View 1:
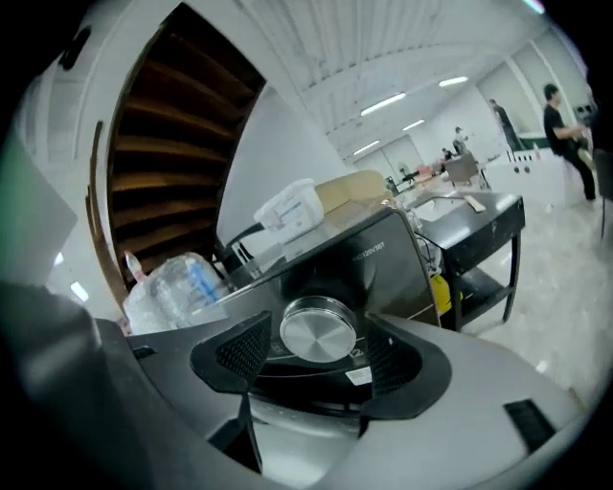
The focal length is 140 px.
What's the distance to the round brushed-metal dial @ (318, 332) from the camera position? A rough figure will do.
10 centimeters

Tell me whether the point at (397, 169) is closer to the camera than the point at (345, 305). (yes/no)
no

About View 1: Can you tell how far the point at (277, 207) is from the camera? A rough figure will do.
30 centimeters

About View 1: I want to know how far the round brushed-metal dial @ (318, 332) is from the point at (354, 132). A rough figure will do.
499 centimeters

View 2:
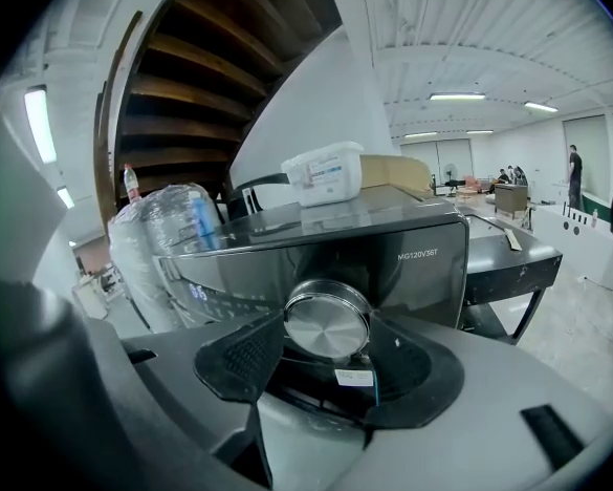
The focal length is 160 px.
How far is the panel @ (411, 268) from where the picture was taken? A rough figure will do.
8 centimeters

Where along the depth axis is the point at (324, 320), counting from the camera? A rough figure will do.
9 centimeters

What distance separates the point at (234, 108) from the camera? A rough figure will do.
109 centimeters

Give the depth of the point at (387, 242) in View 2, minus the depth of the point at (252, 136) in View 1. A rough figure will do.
-125 centimeters

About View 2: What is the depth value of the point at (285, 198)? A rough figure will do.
118 centimeters

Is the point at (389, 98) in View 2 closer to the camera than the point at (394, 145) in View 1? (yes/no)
yes

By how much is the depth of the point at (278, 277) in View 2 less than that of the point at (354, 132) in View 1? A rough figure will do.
345 centimeters

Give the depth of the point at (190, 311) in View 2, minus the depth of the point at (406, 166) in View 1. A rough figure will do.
-471 centimeters

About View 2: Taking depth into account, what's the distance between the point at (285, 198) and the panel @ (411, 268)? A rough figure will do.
118 centimeters

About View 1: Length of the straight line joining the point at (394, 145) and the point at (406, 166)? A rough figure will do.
97 centimeters

